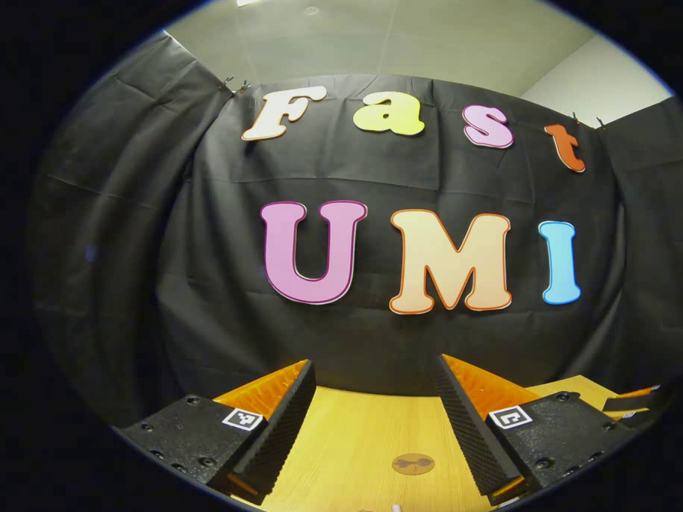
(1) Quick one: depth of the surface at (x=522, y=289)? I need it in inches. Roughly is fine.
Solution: approx. 20 inches
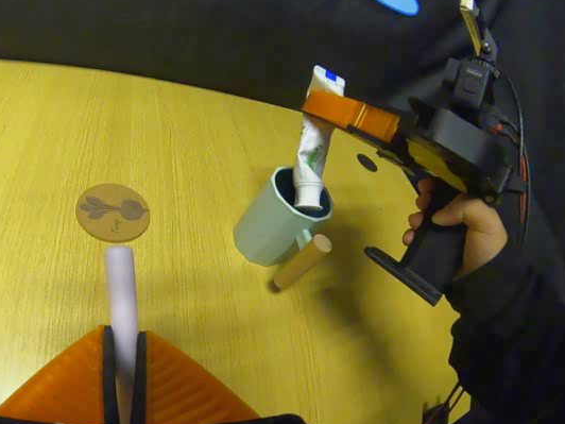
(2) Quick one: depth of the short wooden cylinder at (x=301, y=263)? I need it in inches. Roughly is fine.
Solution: approx. 13 inches
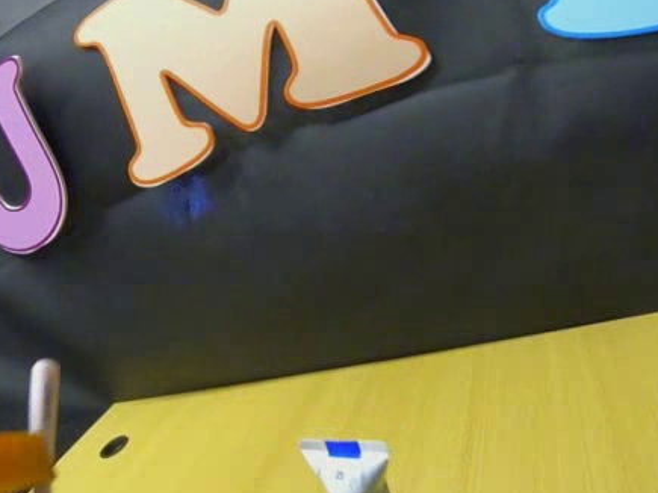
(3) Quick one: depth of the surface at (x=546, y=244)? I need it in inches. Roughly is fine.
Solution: approx. 18 inches
